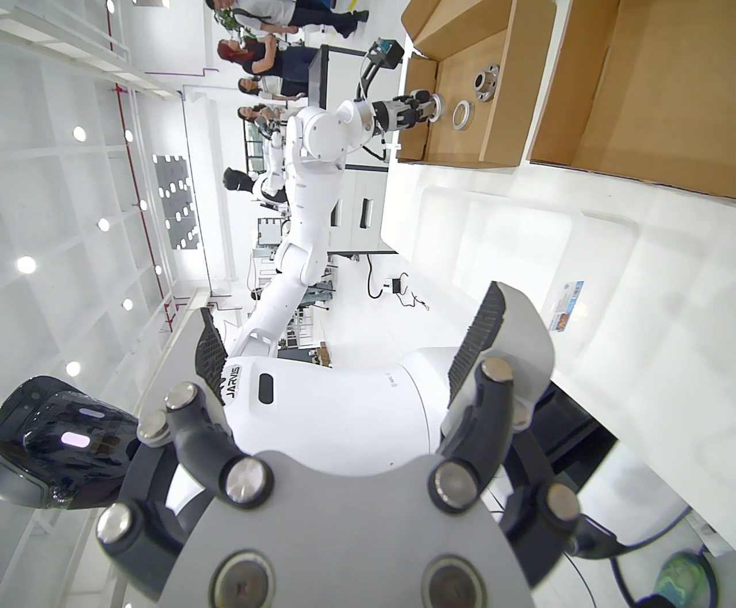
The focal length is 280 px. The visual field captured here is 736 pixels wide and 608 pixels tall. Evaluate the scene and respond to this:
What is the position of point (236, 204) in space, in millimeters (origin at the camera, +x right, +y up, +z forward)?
(-2285, 1781, 5441)

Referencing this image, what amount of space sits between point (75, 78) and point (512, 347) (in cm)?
596.7

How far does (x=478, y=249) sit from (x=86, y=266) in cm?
524.0

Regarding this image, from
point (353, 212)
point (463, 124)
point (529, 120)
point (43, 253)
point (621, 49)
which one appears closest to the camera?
point (621, 49)

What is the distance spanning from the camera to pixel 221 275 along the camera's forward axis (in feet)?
19.976

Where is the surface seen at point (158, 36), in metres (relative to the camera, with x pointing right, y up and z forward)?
(-3.142, 4.228, 4.185)

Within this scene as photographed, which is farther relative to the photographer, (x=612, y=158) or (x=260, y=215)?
(x=260, y=215)

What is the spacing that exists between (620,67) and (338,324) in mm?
4145

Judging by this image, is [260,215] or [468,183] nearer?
[468,183]

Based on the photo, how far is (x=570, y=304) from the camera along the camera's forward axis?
13.22 inches

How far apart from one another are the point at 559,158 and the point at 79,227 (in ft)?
17.381

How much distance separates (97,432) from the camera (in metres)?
0.420

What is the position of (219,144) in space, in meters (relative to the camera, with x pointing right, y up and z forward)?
(-2.455, 2.795, 5.072)

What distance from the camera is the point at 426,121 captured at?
24.23 inches

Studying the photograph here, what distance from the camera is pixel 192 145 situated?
5.009 metres

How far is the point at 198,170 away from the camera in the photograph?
5.180 meters

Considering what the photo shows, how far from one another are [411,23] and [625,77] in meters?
0.469

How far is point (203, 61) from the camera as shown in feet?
14.722

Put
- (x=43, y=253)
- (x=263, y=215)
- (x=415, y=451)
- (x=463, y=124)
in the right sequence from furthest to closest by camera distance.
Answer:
(x=263, y=215), (x=43, y=253), (x=463, y=124), (x=415, y=451)

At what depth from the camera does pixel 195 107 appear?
15.645 ft

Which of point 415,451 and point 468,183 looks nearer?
point 415,451

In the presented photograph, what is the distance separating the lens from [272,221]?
5121 millimetres

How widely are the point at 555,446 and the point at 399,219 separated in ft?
2.361
